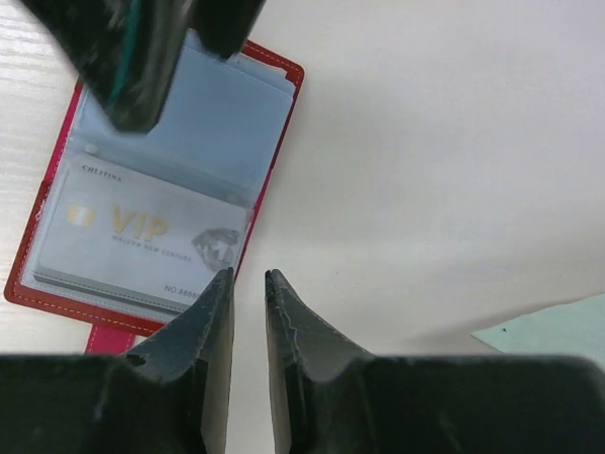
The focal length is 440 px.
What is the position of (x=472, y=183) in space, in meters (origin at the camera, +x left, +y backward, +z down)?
(-0.107, -0.292, -0.028)

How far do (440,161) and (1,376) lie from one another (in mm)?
277

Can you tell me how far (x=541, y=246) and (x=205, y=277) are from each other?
0.781 ft

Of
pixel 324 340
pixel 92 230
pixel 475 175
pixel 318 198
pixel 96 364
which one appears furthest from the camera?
pixel 475 175

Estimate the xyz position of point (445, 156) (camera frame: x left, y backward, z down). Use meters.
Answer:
(-0.088, -0.283, -0.044)

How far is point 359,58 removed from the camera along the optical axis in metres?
0.253

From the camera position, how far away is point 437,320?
0.943 feet

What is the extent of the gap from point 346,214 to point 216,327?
6.76 inches

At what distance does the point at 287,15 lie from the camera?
23.4cm

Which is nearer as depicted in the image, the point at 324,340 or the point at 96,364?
the point at 96,364

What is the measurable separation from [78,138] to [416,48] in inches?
7.83

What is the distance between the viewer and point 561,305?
0.331m

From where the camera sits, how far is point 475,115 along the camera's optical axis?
29.0 centimetres

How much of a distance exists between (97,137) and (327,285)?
146 millimetres

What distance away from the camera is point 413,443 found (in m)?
0.031

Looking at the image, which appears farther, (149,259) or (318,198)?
(318,198)

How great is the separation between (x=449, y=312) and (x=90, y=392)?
0.937 ft

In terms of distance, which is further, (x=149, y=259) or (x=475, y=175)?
(x=475, y=175)

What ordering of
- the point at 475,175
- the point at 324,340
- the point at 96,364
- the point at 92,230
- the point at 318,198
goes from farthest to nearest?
the point at 475,175
the point at 318,198
the point at 92,230
the point at 324,340
the point at 96,364

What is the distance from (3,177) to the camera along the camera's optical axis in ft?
0.600

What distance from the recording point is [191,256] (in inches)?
8.27

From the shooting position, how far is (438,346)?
289 mm

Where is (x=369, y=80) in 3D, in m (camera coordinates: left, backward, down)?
(-0.038, -0.257, -0.084)
